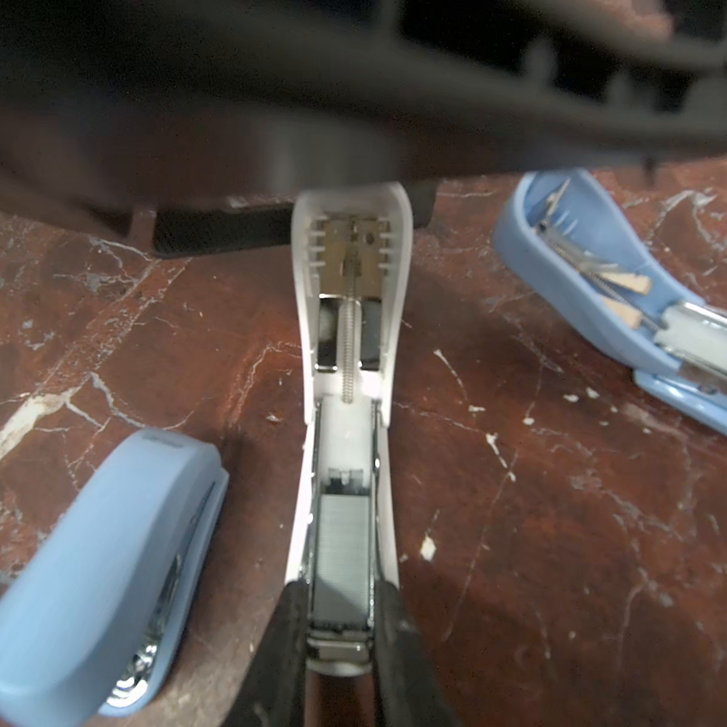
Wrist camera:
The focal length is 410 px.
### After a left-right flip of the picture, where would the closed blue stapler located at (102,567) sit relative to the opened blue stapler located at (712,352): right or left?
right

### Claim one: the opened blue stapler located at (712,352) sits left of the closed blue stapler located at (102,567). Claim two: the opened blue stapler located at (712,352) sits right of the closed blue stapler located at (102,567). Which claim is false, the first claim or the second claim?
the first claim

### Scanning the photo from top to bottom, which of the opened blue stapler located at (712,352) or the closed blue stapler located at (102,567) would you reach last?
the closed blue stapler

